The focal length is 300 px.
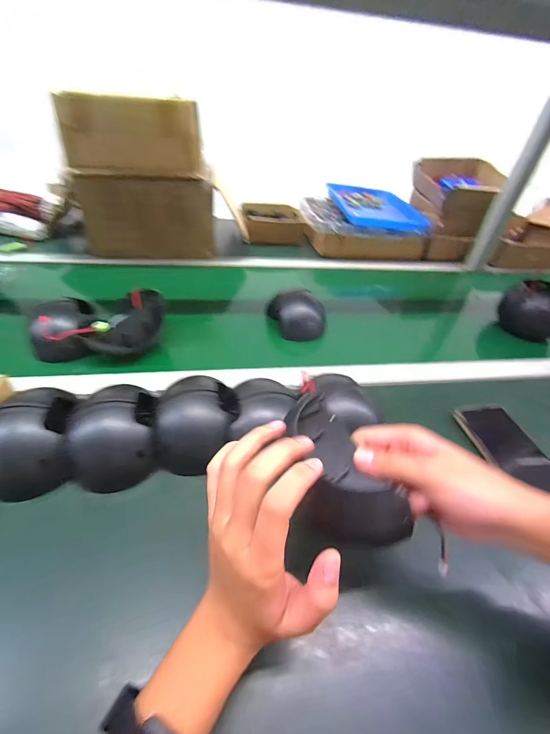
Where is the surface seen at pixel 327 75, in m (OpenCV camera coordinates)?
(0.181, -1.002, 1.038)

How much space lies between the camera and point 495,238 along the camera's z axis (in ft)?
2.805

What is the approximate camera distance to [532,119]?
2.342ft

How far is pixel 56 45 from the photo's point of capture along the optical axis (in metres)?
1.127

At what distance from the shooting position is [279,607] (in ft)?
0.558

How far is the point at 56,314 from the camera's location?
1.550 feet

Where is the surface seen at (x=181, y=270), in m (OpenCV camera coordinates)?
(-0.276, -0.283, 0.887)

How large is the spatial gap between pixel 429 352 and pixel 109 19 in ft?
5.398

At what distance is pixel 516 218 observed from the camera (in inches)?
43.04

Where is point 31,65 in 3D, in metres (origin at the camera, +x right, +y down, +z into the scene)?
(-0.911, -1.126, 1.128)

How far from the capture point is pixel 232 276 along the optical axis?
0.910 meters

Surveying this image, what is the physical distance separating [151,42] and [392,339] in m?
1.409

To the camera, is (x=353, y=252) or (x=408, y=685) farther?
(x=353, y=252)

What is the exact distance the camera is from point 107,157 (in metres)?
0.634

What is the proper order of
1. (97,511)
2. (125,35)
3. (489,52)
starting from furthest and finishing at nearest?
(125,35) > (489,52) > (97,511)

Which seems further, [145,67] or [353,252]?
[145,67]

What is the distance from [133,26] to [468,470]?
65.93 inches

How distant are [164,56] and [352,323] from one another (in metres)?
1.233

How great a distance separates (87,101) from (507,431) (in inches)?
36.26

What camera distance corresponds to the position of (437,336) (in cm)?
107.6

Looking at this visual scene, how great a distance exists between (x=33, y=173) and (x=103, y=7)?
2.146 ft

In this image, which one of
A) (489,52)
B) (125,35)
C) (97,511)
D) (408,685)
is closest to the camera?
(408,685)

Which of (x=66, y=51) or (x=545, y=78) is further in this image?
(x=66, y=51)
